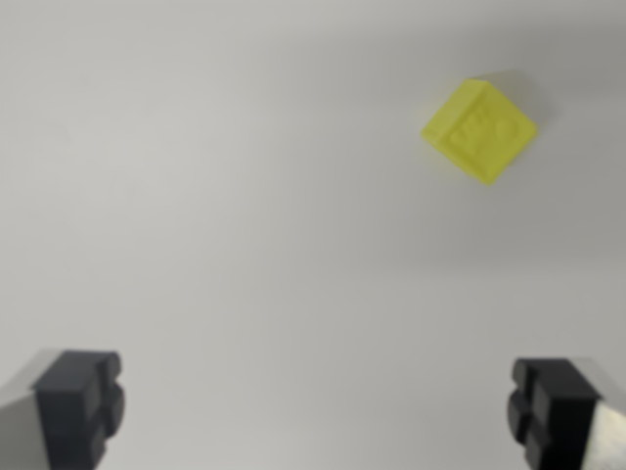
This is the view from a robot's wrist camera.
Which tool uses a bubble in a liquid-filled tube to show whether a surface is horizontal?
A spirit level uses a bubble to show whether a surface is horizontal.

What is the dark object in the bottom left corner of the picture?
A gripper finger

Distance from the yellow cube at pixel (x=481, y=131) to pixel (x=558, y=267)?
~170 mm

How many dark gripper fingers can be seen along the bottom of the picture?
Two dark gripper fingers can be seen.

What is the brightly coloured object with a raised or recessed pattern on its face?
It is a small cube-shaped block.

